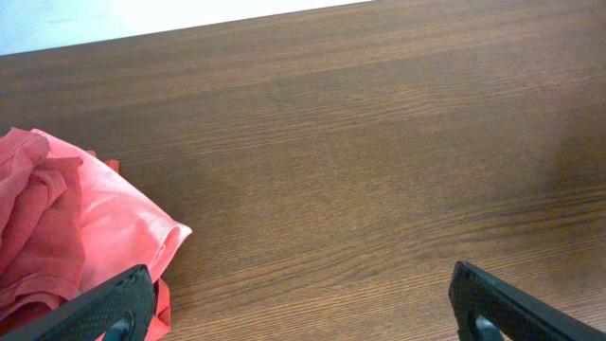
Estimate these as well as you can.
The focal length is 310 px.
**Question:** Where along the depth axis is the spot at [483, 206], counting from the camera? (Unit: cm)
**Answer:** 32.0

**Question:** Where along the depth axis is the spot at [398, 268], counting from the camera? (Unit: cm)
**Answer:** 29.0

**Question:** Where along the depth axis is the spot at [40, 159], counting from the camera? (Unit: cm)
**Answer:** 25.5

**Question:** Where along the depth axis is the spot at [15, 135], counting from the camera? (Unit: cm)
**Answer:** 26.6

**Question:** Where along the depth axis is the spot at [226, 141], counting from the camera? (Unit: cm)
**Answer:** 37.1

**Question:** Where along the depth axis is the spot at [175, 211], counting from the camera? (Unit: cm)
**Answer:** 32.5

